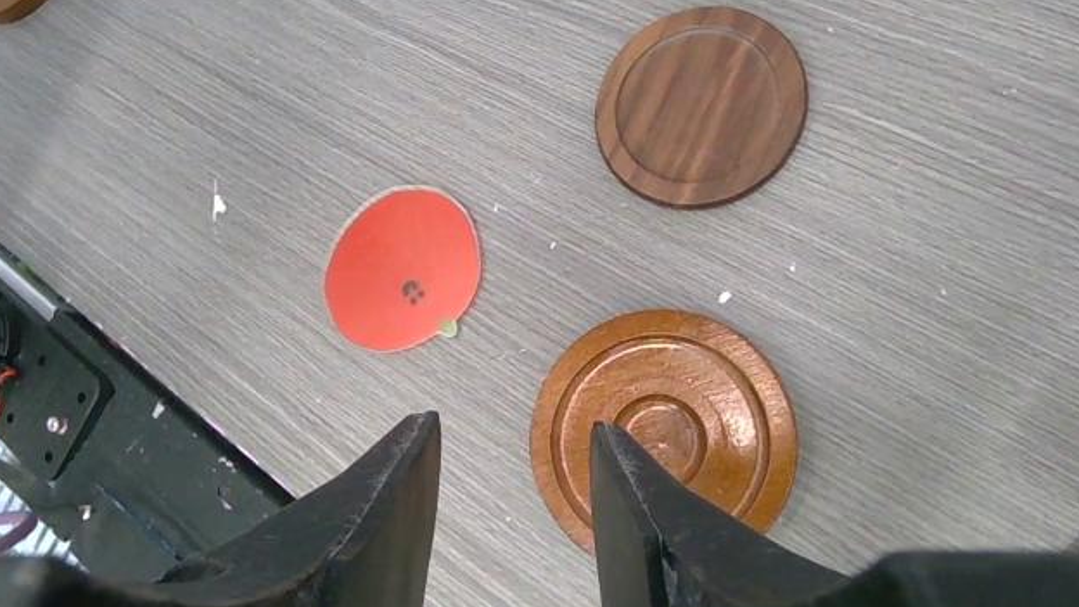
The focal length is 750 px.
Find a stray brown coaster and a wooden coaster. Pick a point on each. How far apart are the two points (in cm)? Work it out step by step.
Stray brown coaster: at (663, 374), depth ≈ 31.1 cm
Wooden coaster: at (704, 94), depth ≈ 32.1 cm
Offset across the image ≈ 12.2 cm
Depth offset = 32.1 - 31.1 = 1.0 cm
Total distance = √(offset across the image² + depth offset²) = √(12.2² + 1.0²) = 12.2 cm
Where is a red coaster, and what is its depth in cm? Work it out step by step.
Pixel: (403, 270)
Opposite edges: (327, 305), (474, 231)
Apparent size = √((474 - 327)² + (305 - 231)²) = 165 px
Actual size ≈ 8.6 cm
Distance from the camera = focal length · actual size / apparent size = 750 · 8.6 / 165 = 39.1 cm
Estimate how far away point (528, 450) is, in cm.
33.7
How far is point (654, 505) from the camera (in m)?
0.097
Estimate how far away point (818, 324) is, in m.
0.301
